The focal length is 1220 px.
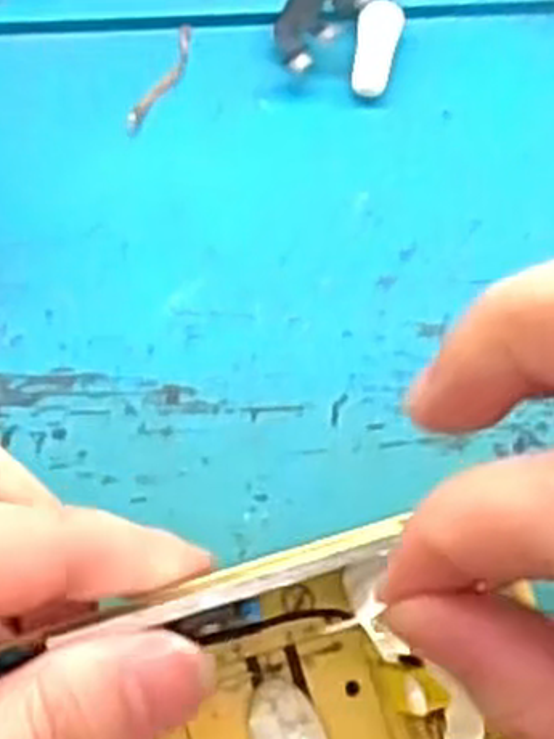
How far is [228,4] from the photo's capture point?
0.317 metres

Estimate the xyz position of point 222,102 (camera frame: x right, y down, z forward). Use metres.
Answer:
(-0.014, -0.067, 0.307)

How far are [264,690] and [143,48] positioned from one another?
165 millimetres

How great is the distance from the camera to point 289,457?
27.2cm

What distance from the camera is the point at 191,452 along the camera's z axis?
0.271 m

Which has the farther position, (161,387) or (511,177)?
(511,177)

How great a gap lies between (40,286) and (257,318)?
0.169ft

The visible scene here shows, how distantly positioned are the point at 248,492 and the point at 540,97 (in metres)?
0.128

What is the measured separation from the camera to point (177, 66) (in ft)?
1.016

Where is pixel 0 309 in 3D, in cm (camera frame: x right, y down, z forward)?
(-6.4, -1.4, 28.1)

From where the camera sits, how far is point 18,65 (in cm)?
30.8

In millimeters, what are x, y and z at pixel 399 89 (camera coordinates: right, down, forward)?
(30, -70, 312)

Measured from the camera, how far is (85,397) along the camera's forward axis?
273 mm

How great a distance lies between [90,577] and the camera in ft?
0.704

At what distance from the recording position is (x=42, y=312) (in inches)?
11.06

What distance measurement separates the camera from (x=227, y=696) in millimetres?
234

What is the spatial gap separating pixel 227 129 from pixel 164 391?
0.236 ft

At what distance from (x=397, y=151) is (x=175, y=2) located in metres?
0.070

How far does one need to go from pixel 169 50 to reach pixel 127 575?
0.148m
